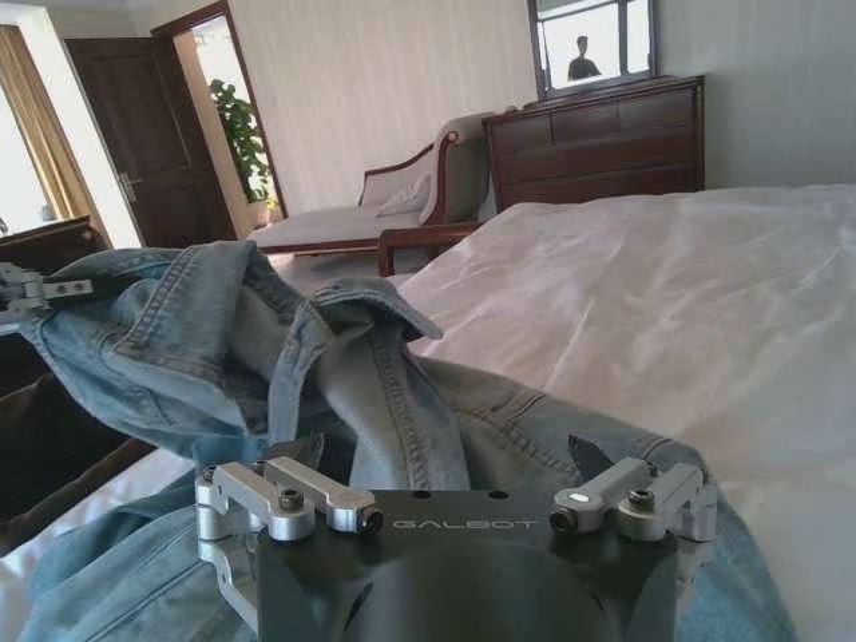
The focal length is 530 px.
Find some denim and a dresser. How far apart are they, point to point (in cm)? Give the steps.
Denim: pixel (209, 361), depth ≈ 33.9 cm
Dresser: pixel (631, 139), depth ≈ 281.1 cm
Offset in the image plane ≈ 163.3 cm
Depth offset = 281.1 − 33.9 = 247.2 cm
Straight-line distance = √(offset in the image plane² + depth offset²) = √(163.3² + 247.2²) = 296.3 cm
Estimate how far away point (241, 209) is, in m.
5.702
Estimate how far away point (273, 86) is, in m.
4.324
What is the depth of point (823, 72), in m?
2.762
